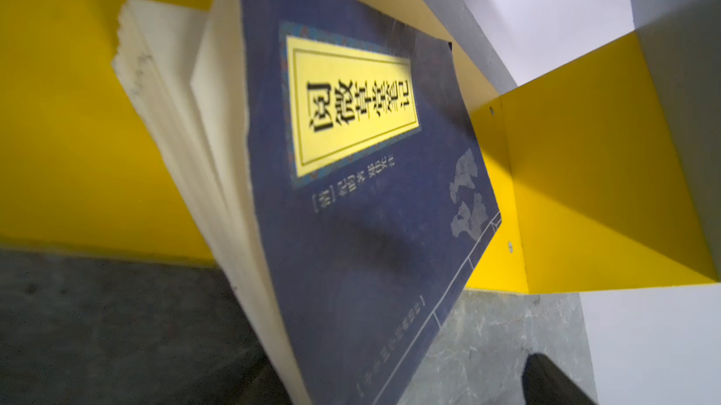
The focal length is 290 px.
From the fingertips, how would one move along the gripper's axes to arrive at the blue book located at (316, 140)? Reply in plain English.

23 mm to the left, 64 mm up and 29 mm forward to reach the blue book located at (316, 140).

